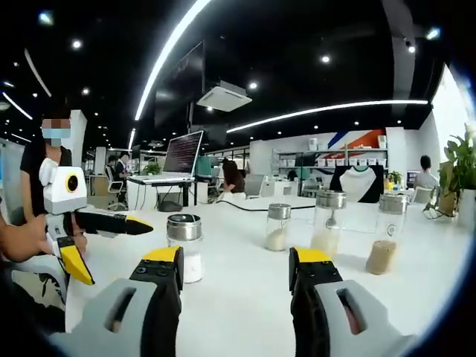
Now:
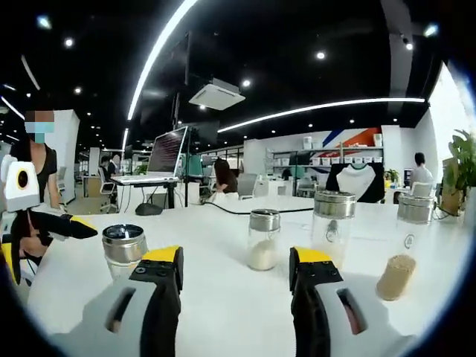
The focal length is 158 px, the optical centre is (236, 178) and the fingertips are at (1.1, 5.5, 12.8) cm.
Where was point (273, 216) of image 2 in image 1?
[285, 208]
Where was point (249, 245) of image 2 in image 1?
[266, 231]
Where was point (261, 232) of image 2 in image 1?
[276, 220]
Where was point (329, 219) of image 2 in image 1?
[327, 210]
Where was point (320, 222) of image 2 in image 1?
[320, 213]
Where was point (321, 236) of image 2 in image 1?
[322, 224]
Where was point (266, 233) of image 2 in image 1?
[280, 222]
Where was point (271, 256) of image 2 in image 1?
[283, 240]
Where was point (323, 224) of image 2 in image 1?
[323, 214]
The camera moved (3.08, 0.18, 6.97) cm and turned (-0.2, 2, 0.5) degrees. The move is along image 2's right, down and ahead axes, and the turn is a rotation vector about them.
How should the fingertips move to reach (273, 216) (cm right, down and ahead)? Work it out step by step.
Same point in image 1: (285, 208)
Lens distortion: small
Without the rotation = (285, 208) rotated by (0.2, -2, -0.5) degrees = (279, 207)
Parallax in y = 207 - 216 = -9 px, too small to triangulate
Estimated depth ≈ 20.1 cm
Right of the camera ≈ 4.9 cm
Down from the camera ≈ 5.1 cm
Offset = (right, down, depth) - fingertips = (4.9, 5.1, 20.1) - (1.1, 5.5, 12.8) = (3.8, -0.4, 7.3) cm
Would closing now pinch that exact spot? no
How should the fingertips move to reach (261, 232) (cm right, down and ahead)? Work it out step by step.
Same point in image 1: (276, 220)
Lens distortion: small
Without the rotation = (276, 220) rotated by (0.2, -2, -0.5) degrees = (271, 219)
Parallax in y = 219 - 232 = -13 px
Pixels from centre = 219 - 178 = 41 px
Depth = (focal length × move down - pixels from centre × move ahead) / parallax = (158 × 0.18 - 41 × 6.97) / (-13) = (28.44 - 285.77) / (-13) = -257.33 / (-13) = 19.8 cm
Right of the camera ≈ 3.3 cm
Down from the camera ≈ 7.2 cm
Offset = (right, down, depth) - fingertips = (3.3, 7.2, 19.8) - (1.1, 5.5, 12.8) = (2.2, 1.7, 7.0) cm
Would closing now pinch that exact spot? no
